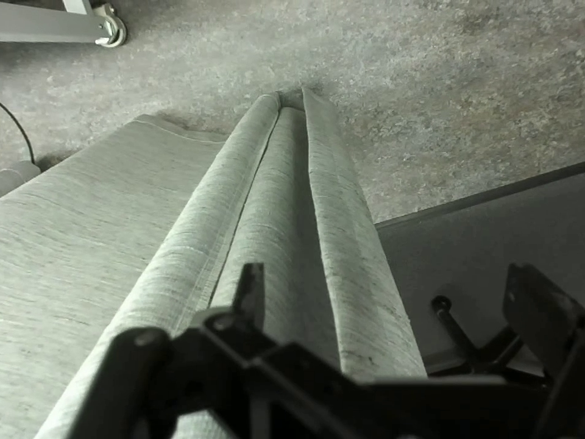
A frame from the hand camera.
As far as I can tell, the point at [166, 371] is ten centimetres from the camera.
The estimated depth of the point at [468, 73] from the camera is one hundred twenty-nine centimetres.
Between the point at [152, 123] and the point at [108, 237], the more distant from the lens is the point at [152, 123].
A string stretched from the point at [108, 237] to the point at [565, 89] would measure one hundred thirty-two centimetres.
The estimated depth of the point at [249, 347] from the camera is eleven centimetres.
The segment joining the point at [152, 123] and the point at [468, 73] has a length of ninety-one centimetres.
The 3D distance between the point at [166, 371] and the point at [249, 347] comes to two centimetres.
